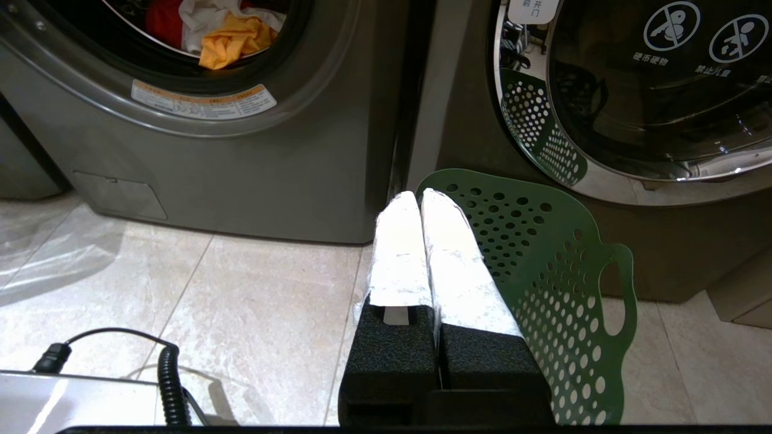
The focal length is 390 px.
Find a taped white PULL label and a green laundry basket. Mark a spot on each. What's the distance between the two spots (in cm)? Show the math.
Taped white PULL label: at (242, 104), depth ~ 63.3 cm
Green laundry basket: at (547, 257), depth ~ 67.5 cm
Gap in the image plane ~ 57.0 cm
Depth gap = 67.5 - 63.3 = 4.2 cm
Distance = sqrt(gap in the image plane**2 + depth gap**2) = sqrt(57.0**2 + 4.2**2) = 57.2 cm
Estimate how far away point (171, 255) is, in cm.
81.9
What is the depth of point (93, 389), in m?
0.424
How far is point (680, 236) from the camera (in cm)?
67.3
